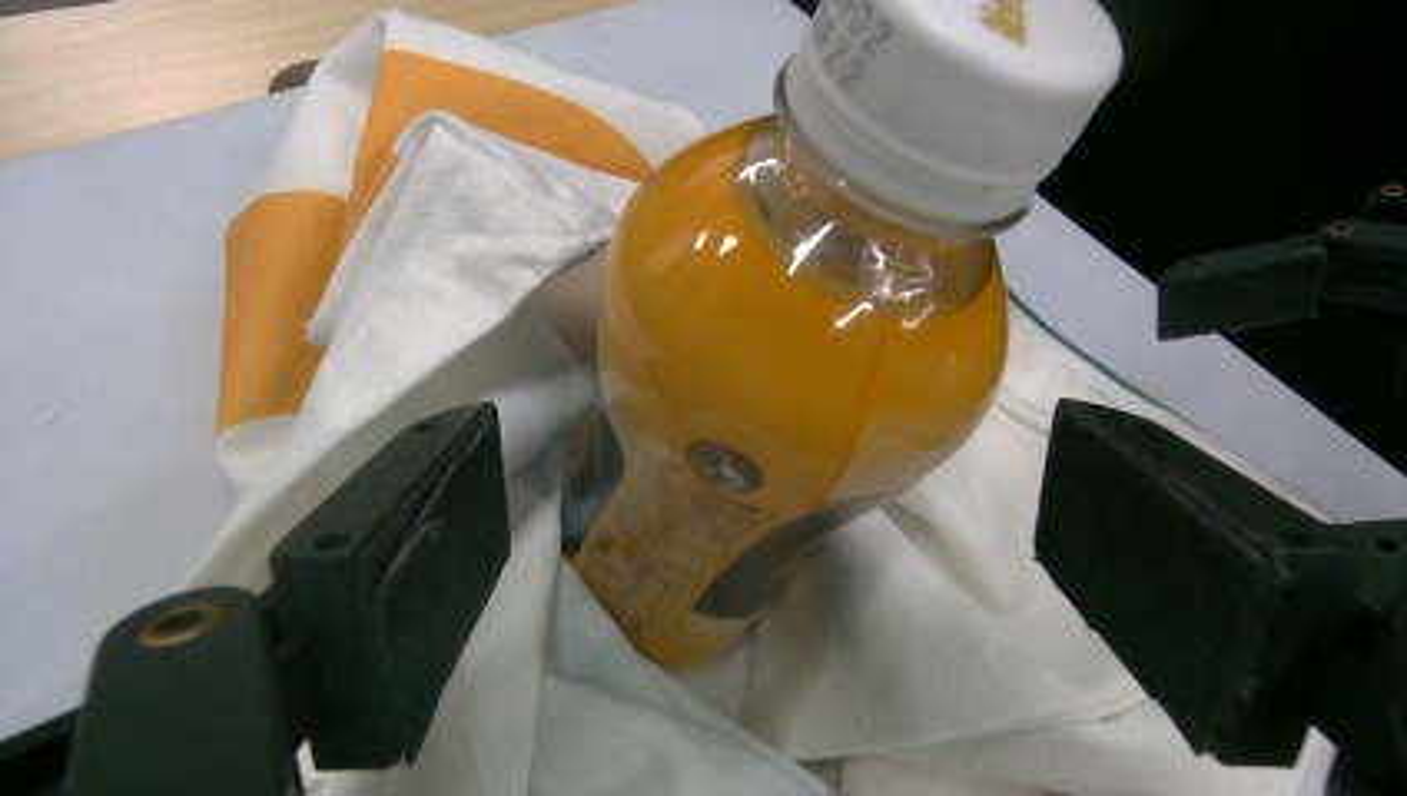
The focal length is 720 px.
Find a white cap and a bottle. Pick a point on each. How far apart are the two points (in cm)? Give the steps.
White cap: at (944, 91), depth: about 6.6 cm
Bottle: at (804, 326), depth: about 8.5 cm
Offset across the image: about 2.2 cm
Depth offset = 8.5 - 6.6 = 1.9 cm
Total distance = sqrt(offset across the image^2 + depth offset^2) = sqrt(2.2^2 + 1.9^2) = 2.9 cm
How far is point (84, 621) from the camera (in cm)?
16.2
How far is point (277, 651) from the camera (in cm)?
6.1
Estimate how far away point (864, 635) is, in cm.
15.9
